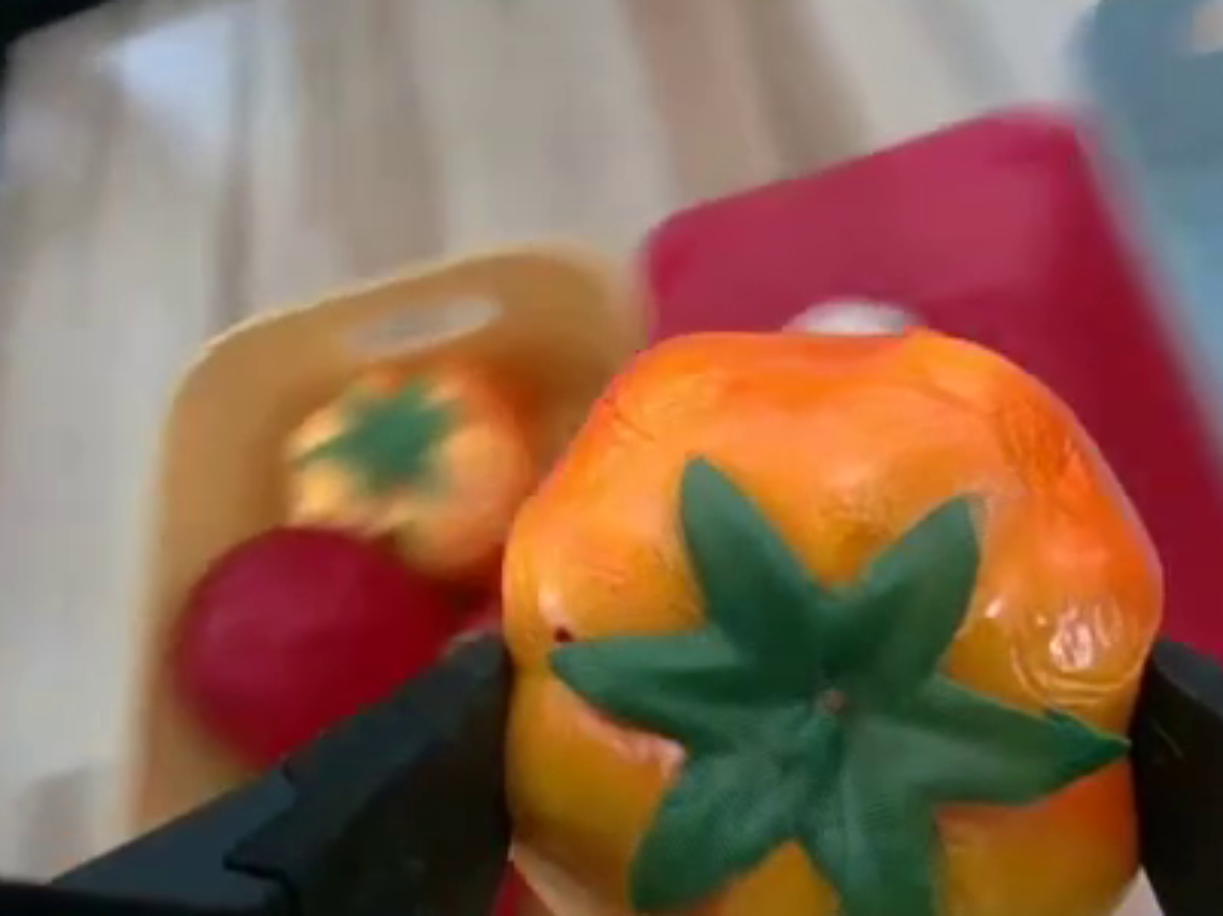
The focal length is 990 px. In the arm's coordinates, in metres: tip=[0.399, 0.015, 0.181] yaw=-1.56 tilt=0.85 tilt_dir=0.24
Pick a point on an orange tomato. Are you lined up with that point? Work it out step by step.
Orange tomato: pixel (822, 677)
Where the gripper would land, going straight down: (817, 684)
Offset right in the image ≈ 0.005 m
Offset up in the image ≈ -0.007 m
Image right, in the arm's axes = (cos(yaw), sin(yaw)) = (cos(-1.56), sin(-1.56)) = (0.011, -1.000)
Image up, in the arm's axes = (-sin(yaw), cos(yaw)) = (1.000, 0.011)
Move = offset right · image right + offset up · image up = 0.005 · (0.011, -1.000) + (-0.007) · (1.000, 0.011) = (-0.007, -0.005) m
Goal = tip + move = (0.399, 0.015) + (-0.007, -0.005) = (0.392, 0.010) m
Distance to move = √((-0.007)² + (-0.005)²) = 0.009 m
Lined up (within 0.02 m)? 0.009 < 0.02, so yes
